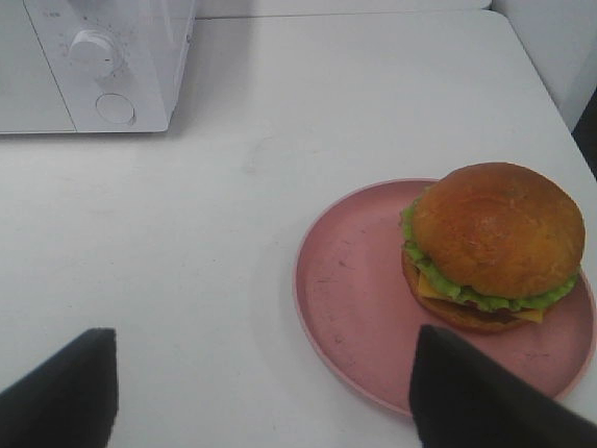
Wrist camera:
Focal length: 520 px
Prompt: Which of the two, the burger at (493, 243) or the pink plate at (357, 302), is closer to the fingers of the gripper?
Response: burger

